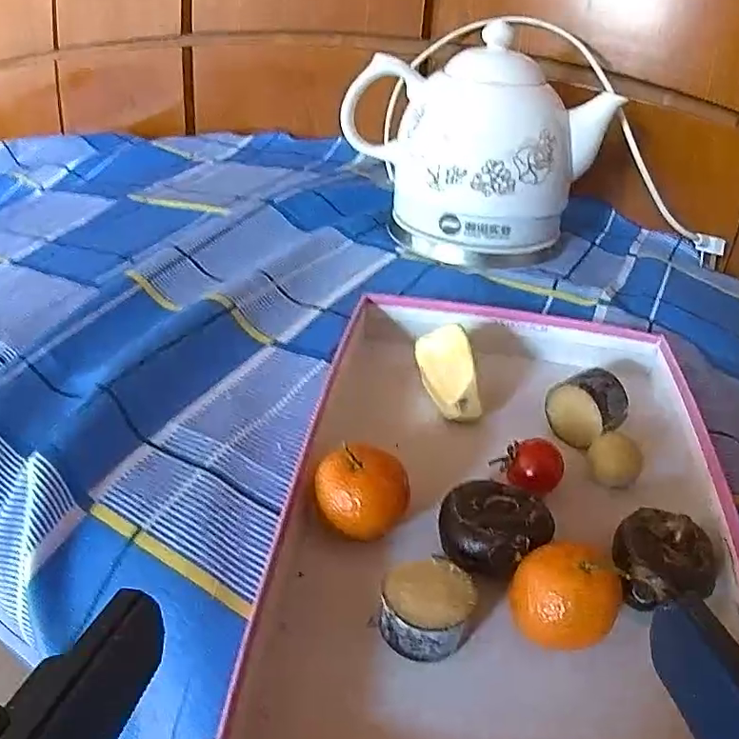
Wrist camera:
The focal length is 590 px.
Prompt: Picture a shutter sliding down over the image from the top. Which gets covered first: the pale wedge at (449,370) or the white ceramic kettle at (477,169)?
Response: The white ceramic kettle

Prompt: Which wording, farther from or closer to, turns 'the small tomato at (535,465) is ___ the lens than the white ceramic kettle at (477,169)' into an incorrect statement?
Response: Farther from

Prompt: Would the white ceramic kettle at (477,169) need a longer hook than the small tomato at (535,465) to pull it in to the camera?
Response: Yes

